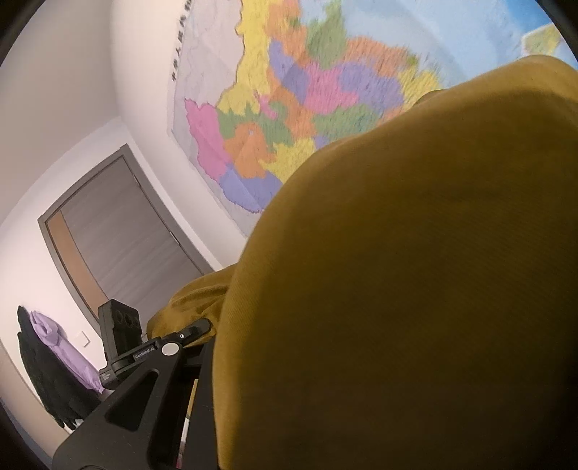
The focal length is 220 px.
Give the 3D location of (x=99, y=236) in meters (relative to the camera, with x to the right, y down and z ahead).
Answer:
(-1.378, 0.005, 1.197)

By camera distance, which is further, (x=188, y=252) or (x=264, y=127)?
(x=188, y=252)

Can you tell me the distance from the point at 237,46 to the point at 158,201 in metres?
1.422

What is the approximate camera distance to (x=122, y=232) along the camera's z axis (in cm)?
128.8

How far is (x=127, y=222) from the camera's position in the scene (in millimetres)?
1314

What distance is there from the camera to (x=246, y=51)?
27.2 cm

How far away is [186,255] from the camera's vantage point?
1473 mm

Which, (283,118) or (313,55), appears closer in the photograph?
(313,55)

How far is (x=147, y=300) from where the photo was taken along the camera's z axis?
131.7 centimetres

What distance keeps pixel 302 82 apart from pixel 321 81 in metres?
0.033

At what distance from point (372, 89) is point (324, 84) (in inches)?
2.69

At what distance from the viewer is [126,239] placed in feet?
4.262

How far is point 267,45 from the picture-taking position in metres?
0.240

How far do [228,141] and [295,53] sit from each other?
306 mm

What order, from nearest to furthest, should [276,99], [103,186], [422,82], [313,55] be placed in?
[422,82]
[313,55]
[276,99]
[103,186]

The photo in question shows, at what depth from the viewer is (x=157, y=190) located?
4.557 ft

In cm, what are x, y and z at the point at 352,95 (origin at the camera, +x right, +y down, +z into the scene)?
(7.9, -17.0, 22.4)

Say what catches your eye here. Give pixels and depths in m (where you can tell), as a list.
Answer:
- grey door (119, 231): 1.280 m
- garment (397, 289)
